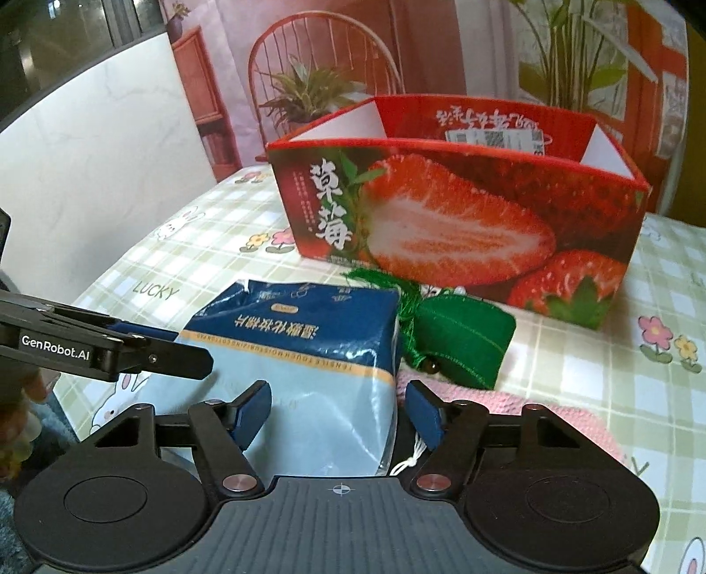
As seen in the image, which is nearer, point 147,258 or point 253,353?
point 253,353

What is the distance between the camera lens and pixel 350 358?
15.0cm

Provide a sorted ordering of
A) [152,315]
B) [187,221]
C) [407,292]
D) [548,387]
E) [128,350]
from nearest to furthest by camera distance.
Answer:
[128,350] → [548,387] → [407,292] → [152,315] → [187,221]

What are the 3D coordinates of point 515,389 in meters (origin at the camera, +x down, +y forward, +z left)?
(0.055, 0.198, -0.119)

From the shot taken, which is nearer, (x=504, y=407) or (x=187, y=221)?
(x=504, y=407)

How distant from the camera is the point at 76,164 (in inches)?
31.14

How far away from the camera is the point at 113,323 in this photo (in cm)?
19.9

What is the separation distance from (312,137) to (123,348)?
278mm

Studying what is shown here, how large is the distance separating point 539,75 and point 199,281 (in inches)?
23.18

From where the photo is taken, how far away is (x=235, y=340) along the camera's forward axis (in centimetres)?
17.6

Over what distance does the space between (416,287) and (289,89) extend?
58.0 centimetres

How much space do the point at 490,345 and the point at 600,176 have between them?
0.128 m

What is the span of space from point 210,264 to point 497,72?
53.1 centimetres

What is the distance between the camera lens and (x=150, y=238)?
0.496 m

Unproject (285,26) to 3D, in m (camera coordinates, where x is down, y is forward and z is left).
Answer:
(-0.579, 0.486, 0.112)

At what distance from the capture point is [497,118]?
12.77 inches

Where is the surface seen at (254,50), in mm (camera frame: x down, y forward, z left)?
(-593, 571, 197)

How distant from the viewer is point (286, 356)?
0.160 meters

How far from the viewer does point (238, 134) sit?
0.807 metres

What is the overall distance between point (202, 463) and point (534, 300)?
0.832ft

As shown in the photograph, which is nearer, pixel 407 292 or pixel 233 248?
pixel 407 292

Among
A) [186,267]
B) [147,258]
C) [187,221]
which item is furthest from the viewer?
[187,221]

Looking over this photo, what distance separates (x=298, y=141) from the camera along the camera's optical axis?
0.822ft
